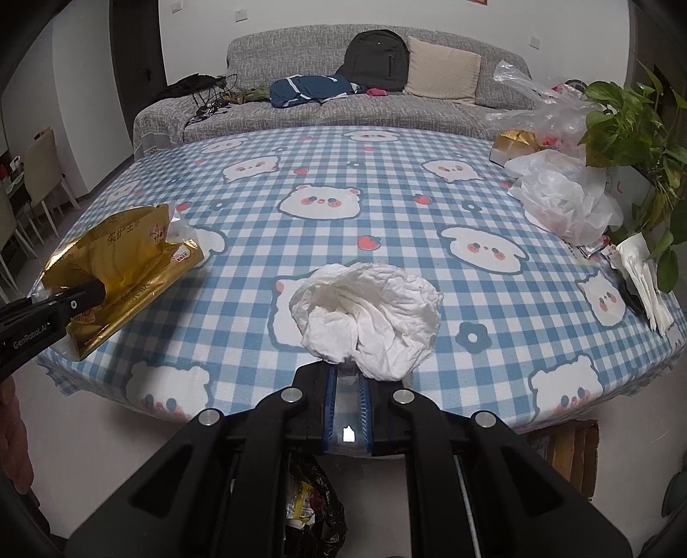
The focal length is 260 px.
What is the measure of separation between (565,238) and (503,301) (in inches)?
7.44

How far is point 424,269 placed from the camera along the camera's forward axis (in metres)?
0.244

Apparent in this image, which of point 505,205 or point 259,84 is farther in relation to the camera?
point 259,84

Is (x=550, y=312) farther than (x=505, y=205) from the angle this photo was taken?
No

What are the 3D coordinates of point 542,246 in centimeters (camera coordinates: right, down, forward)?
(24.7, -4.2, 27.3)

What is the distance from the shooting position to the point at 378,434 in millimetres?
64

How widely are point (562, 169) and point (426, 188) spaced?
0.279 metres

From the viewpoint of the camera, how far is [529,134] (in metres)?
0.377

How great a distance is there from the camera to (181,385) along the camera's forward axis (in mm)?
164

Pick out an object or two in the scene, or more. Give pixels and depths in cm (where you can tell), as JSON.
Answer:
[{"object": "crumpled white tissue", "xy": [369, 313], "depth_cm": 10.3}, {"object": "gold box", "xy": [513, 144], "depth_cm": 38.3}, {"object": "potted plant", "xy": [631, 129]}]

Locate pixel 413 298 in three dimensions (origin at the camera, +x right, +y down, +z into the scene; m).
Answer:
(0.024, 0.007, 0.100)

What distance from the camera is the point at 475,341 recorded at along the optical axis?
193 millimetres

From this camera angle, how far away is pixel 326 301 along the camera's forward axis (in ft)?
0.354

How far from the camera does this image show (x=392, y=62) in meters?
1.049

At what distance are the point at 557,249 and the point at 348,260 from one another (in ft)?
0.913

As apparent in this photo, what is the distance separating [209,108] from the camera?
98.4 centimetres

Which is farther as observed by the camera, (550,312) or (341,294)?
(550,312)

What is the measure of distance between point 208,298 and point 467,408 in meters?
0.234
